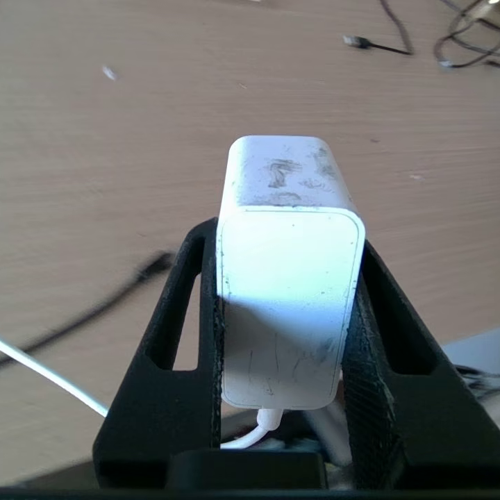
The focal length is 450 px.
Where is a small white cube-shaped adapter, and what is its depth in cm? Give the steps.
Pixel: (289, 242)
Opposite edges: (217, 272), (358, 272)
Span in the image = 358 - 217 = 141 px
True span ~ 3.1 cm
Depth = focal length * true span / span in the image = 450 * 3.1 / 141 = 9.9 cm
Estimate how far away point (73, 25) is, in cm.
41.3
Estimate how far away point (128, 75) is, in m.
0.42
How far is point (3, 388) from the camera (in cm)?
29.8
